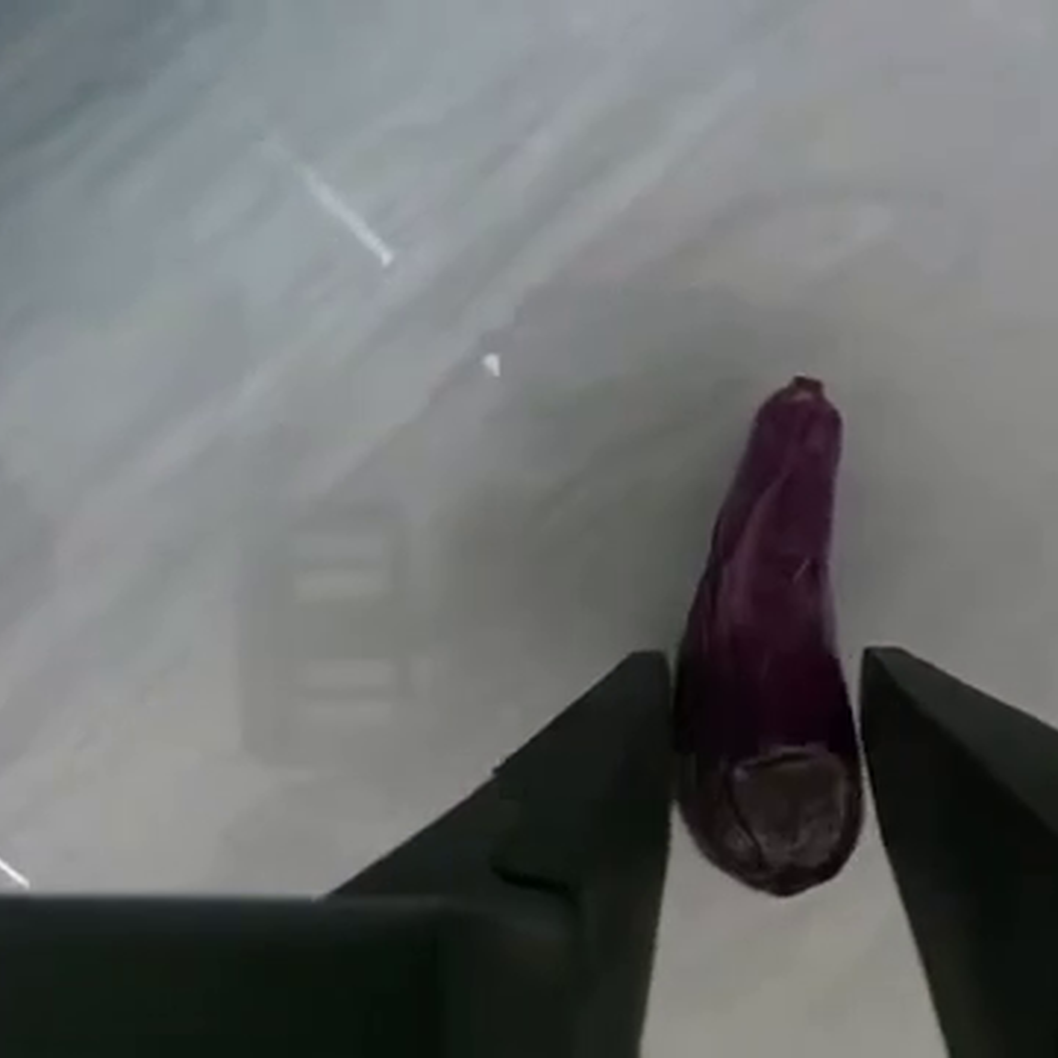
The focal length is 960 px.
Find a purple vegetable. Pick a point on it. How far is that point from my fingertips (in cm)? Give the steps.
Where the fingertips would meet: pixel (760, 705), depth ~ 11.0 cm
Purple vegetable: pixel (765, 715), depth ~ 9.3 cm
Ahead = object depth - fingertip depth = 9.3 - 11.0 = -1.7 cm
Right of the fingertips ~ -0.1 cm
Down from the fingertips ~ -0.2 cm
Straight-line distance = sqrt(ahead**2 + right**2 + down**2) = sqrt((-1.7)**2 + (-0.1)**2 + (-0.2)**2) = 1.7 cm
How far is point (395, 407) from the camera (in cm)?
10.8
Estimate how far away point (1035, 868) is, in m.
0.06
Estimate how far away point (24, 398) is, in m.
0.11
